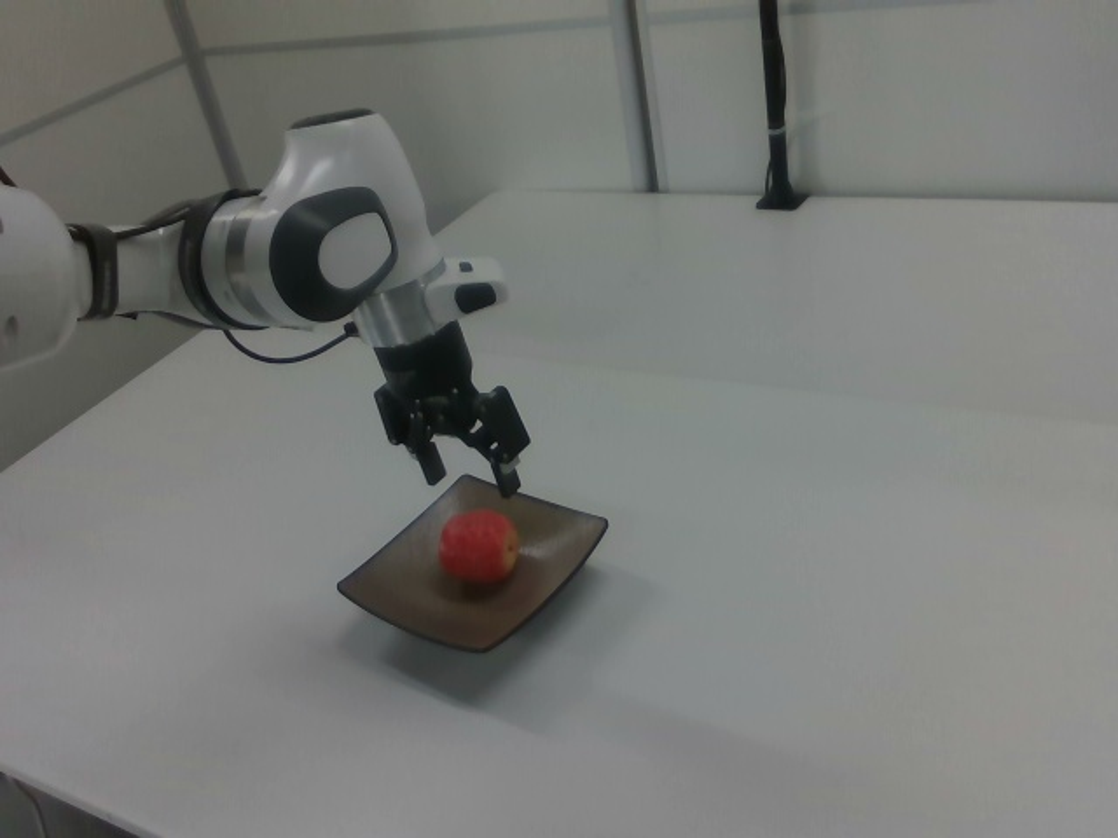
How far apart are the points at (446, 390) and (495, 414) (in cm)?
4.6
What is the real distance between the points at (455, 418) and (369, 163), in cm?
22.9
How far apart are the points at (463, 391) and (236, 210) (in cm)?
23.6
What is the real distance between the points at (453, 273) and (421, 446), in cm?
19.1
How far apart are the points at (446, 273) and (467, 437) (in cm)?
14.3
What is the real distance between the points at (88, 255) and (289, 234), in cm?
13.3
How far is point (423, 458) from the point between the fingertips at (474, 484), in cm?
5.3
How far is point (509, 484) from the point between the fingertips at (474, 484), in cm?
5.5
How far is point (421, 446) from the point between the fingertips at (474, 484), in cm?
6.0
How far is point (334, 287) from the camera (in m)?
0.744
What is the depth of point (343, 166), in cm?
76.9
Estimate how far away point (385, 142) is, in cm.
79.5
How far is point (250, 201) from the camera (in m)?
0.764
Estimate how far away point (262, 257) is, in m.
0.727
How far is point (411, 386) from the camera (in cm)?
87.5
